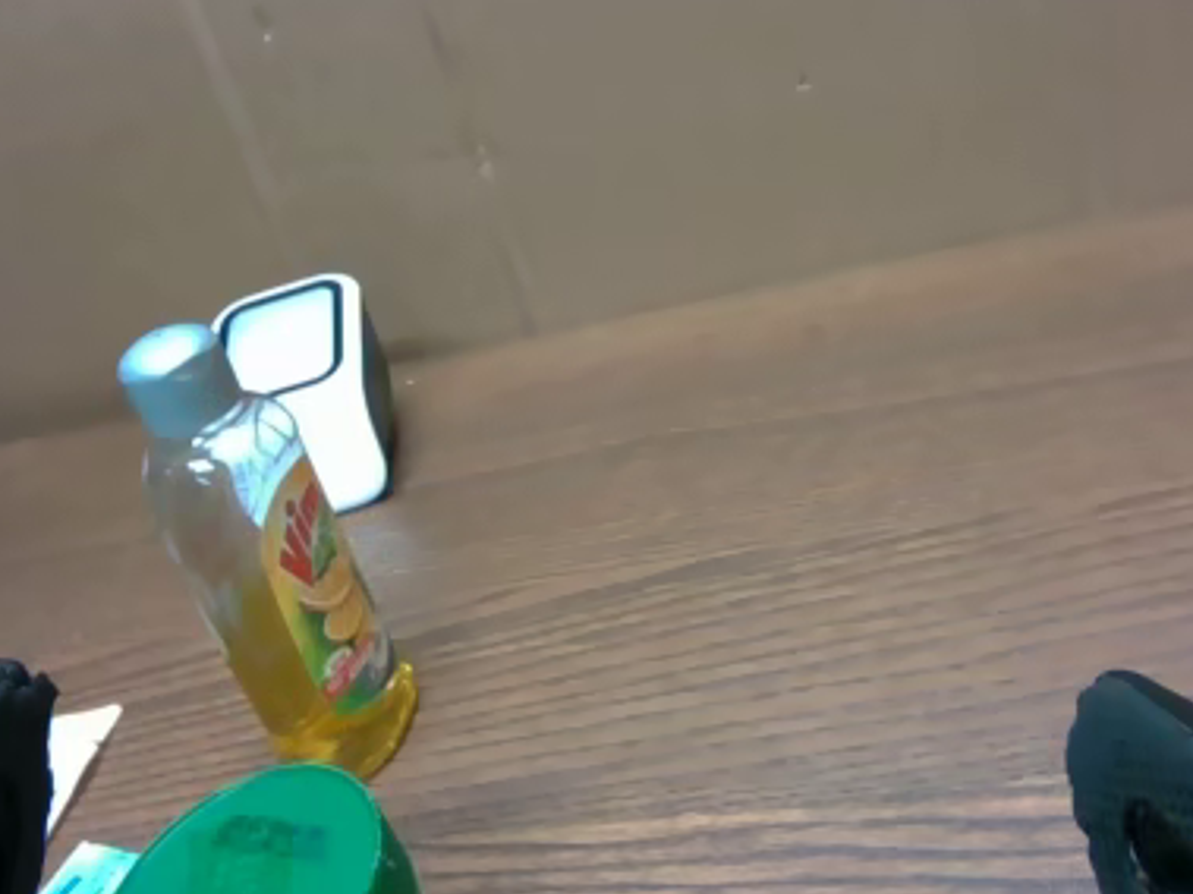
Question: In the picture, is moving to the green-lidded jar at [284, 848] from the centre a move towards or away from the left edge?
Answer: Towards

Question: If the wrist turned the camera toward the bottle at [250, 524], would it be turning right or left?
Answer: Left

